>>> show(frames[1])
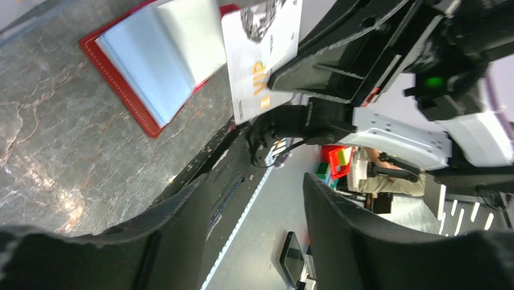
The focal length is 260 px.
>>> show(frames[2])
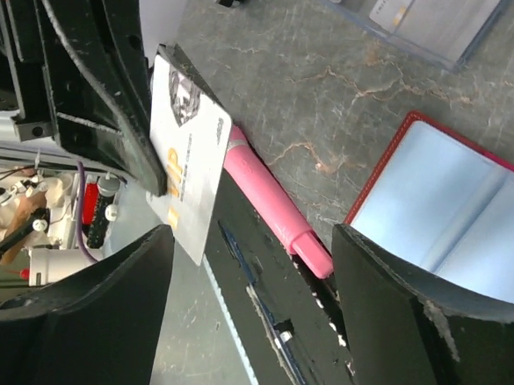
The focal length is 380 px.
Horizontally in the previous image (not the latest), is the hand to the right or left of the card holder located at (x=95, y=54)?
right
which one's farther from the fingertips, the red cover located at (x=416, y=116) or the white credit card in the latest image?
the red cover
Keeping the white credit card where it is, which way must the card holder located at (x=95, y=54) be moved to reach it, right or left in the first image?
right
